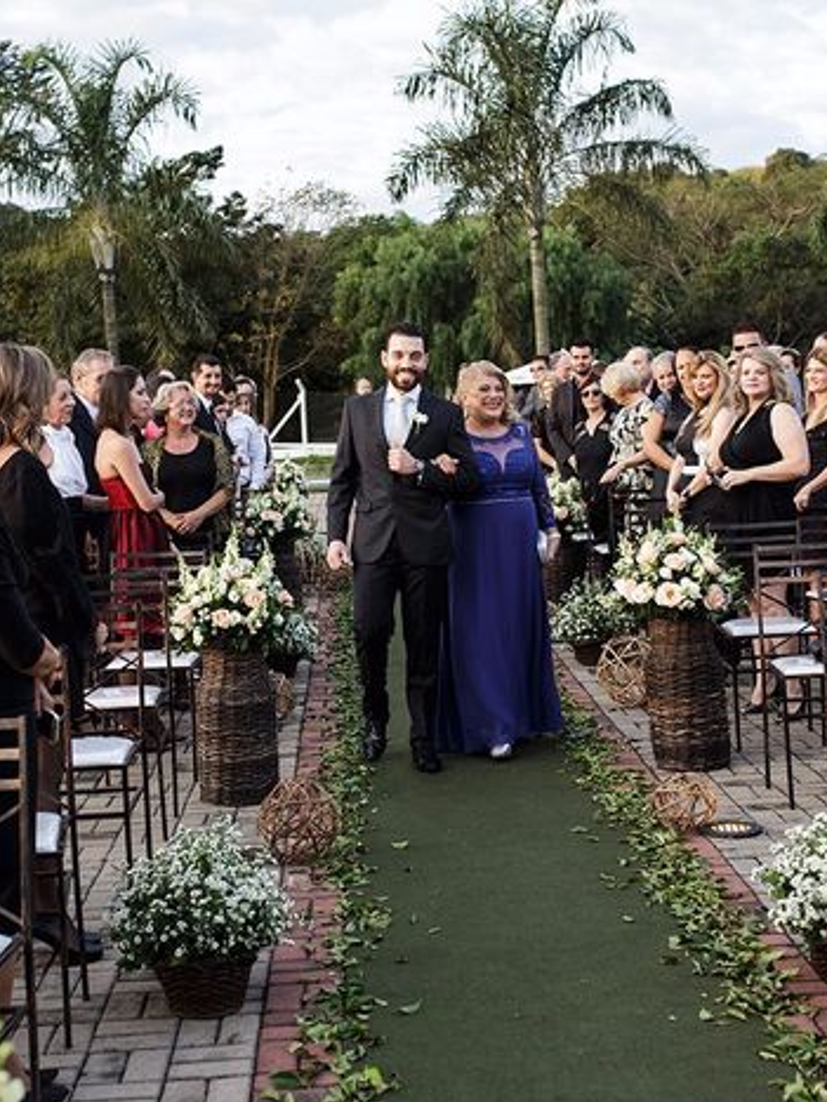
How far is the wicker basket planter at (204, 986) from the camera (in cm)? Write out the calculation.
Edges: (153, 973), (256, 960)
Physical size ~ 32.4 cm
Size in the image = sqrt((256 - 153)**2 + (973 - 960)**2) = 104 px
Focal length ~ 1750 px
Distance = focal length * physical size / size in the image = 1750 * 32.4 / 104 = 545.2 cm
